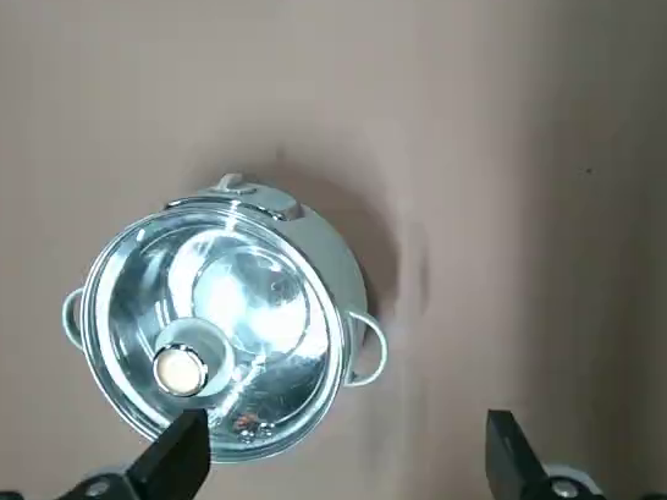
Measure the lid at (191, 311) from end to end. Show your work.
Real size ≈ 24.5 cm
Edge pixels: (125, 232), (299, 438)
Size in the image = √((299 − 125)² + (438 − 232)²) = 270 px
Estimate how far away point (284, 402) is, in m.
0.48
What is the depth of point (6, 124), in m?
0.55
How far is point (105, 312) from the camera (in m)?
0.45
